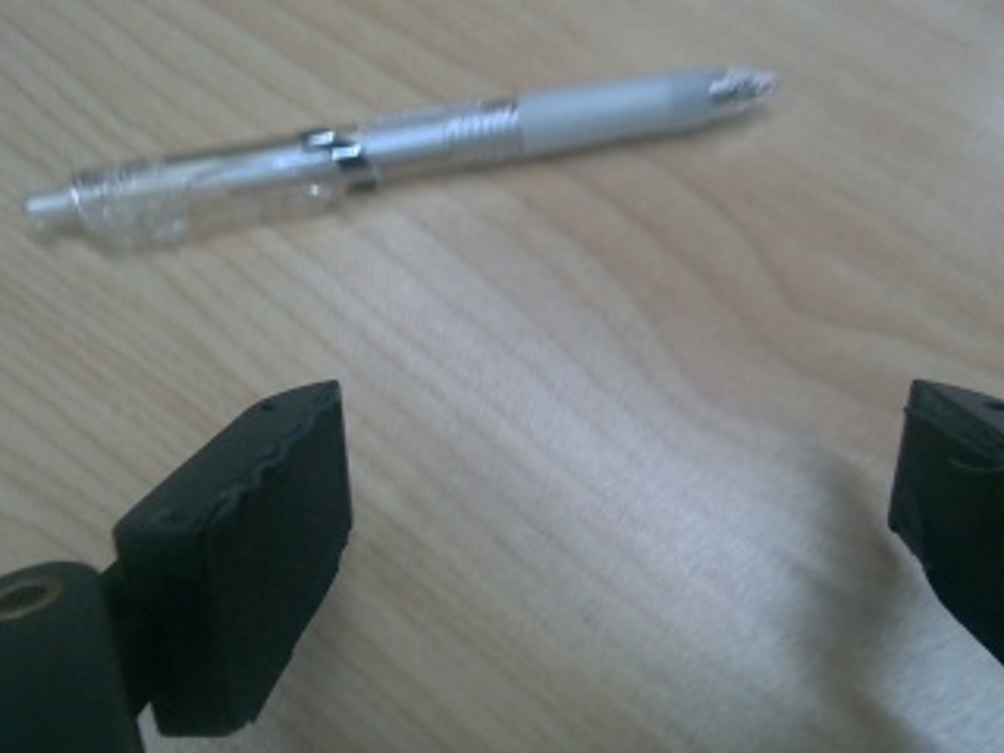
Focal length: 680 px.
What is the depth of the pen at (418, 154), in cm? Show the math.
Physical span ≈ 14.8 cm
Opposite edges: (31, 223), (766, 92)
Span in the image = √((766 − 31)² + (223 − 92)²) = 747 px
Distance = focal length × physical span ÷ span in the image = 680 × 14.8 ÷ 747 = 13.5 cm
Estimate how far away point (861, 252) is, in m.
0.129
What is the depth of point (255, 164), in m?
0.129
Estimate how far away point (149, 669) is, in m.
0.061
